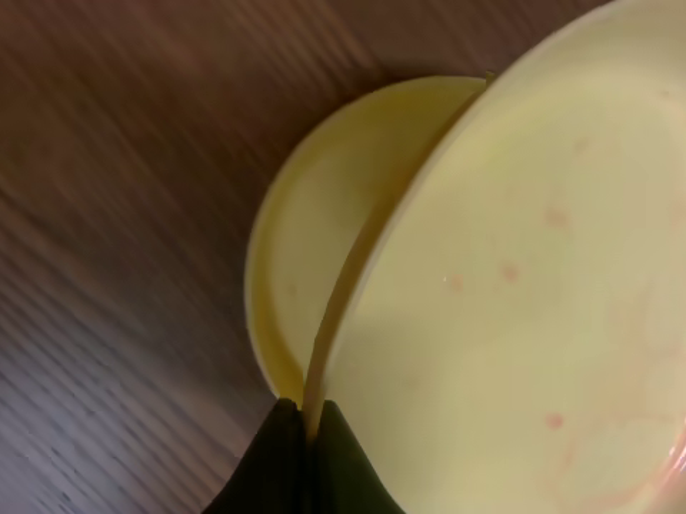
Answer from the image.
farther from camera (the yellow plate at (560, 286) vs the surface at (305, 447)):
yellow plate at (560, 286)
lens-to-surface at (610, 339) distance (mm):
135
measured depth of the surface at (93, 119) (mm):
198
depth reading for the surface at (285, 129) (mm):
219
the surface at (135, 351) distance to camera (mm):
209
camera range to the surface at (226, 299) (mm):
218
